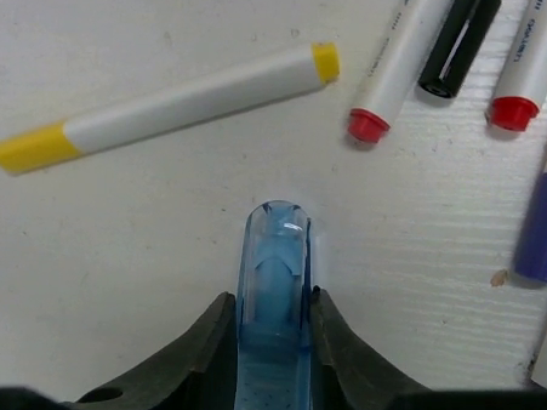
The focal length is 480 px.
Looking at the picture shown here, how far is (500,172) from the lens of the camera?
0.455 feet

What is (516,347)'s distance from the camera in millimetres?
136

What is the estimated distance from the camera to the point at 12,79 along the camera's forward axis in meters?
0.179

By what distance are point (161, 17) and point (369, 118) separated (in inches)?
3.13

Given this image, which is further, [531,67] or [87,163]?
[87,163]

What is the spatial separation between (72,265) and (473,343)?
13.8 centimetres

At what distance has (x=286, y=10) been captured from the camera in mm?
156

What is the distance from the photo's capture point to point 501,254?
0.138m

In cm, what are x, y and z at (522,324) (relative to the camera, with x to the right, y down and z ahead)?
(7.4, 3.5, 13.6)

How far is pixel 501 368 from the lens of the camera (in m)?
0.137

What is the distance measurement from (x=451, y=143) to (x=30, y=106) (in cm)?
14.5

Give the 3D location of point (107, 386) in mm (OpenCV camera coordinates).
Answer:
(-28, 30, 79)

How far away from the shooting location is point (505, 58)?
0.139 m

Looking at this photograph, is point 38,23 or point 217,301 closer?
point 217,301

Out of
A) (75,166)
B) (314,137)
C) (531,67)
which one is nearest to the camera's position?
(531,67)

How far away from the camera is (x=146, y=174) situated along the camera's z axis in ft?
0.544

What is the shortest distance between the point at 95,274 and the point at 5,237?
1.54 inches

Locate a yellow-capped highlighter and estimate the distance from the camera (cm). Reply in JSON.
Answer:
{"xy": [164, 107], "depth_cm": 15.8}
